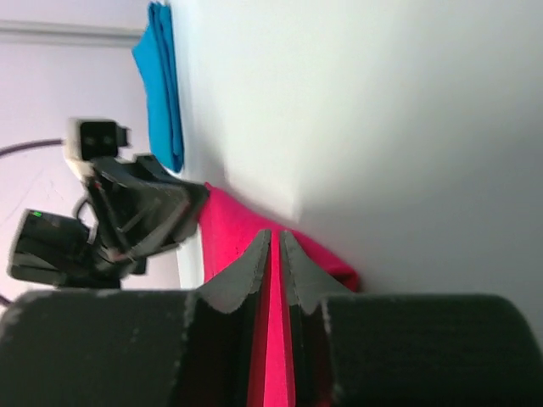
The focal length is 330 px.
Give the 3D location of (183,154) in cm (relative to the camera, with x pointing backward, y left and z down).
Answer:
(-45.2, 12.5, -6.9)

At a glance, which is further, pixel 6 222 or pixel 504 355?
pixel 6 222

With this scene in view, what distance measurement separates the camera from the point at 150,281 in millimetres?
813

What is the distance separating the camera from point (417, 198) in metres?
0.09

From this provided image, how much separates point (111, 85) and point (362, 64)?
708 mm

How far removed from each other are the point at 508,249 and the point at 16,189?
0.82m

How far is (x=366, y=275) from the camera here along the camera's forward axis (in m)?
0.11

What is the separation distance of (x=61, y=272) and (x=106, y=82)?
0.47 metres

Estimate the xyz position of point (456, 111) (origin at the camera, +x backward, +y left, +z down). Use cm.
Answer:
(-7.2, -4.0, -2.1)

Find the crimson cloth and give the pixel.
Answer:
[273,356]

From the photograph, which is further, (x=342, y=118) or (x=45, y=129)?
(x=45, y=129)

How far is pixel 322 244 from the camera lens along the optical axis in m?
0.14

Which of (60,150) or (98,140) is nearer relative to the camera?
(98,140)

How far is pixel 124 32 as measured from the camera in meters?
0.65

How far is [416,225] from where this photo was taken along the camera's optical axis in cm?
8.8

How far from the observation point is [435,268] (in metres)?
0.08

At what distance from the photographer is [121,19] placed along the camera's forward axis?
0.62m

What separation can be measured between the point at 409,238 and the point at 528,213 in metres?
0.03
